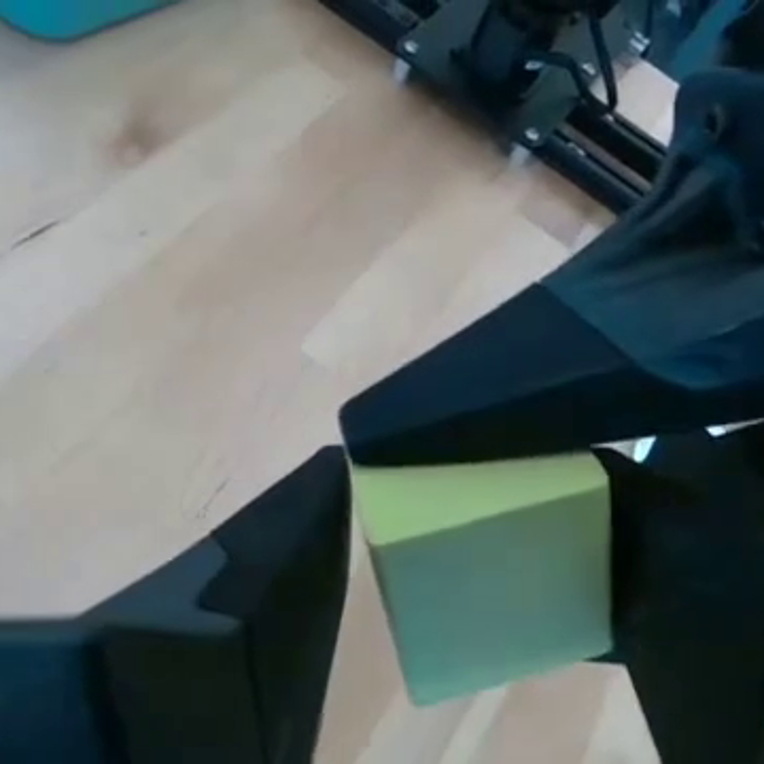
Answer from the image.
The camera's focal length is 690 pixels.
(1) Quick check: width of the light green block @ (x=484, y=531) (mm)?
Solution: 32 mm
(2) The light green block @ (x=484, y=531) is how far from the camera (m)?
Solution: 0.087 m
